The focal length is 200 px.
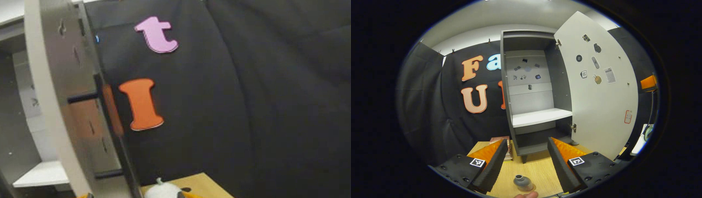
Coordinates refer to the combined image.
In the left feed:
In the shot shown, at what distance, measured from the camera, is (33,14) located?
12.4 cm

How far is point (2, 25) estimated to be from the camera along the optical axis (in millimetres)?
412

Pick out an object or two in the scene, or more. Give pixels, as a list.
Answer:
- cabinet door (76, 136)

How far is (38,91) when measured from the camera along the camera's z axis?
0.13 metres

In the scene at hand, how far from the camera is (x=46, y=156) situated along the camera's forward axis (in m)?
0.78

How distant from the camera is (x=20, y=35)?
0.49 meters

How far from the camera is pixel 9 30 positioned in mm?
441

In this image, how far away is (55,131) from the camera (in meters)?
0.14
